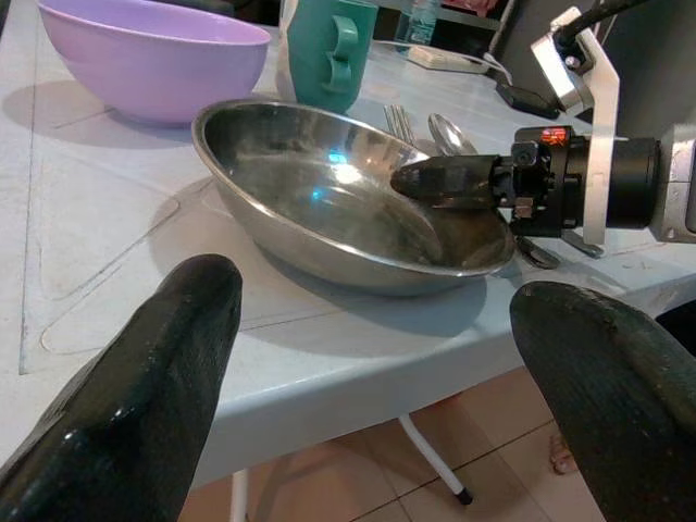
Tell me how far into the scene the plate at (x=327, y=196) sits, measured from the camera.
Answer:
The camera is 262 mm from the plate at (x=327, y=196).
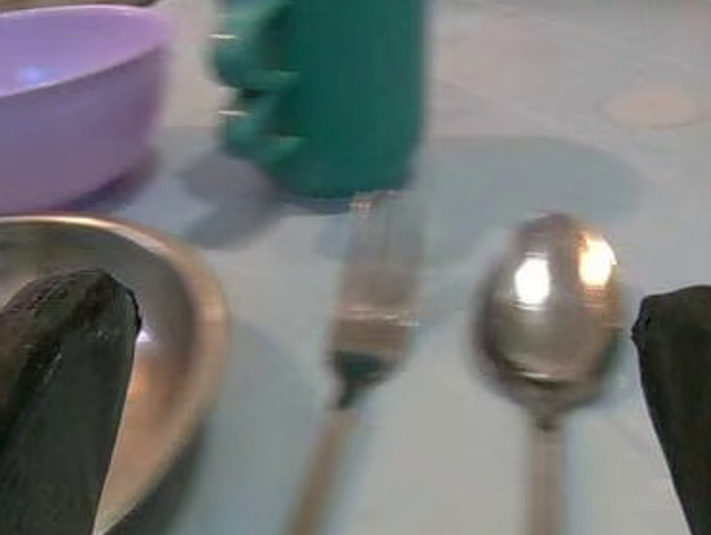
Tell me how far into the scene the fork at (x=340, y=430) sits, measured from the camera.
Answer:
The camera is 199 mm from the fork at (x=340, y=430).
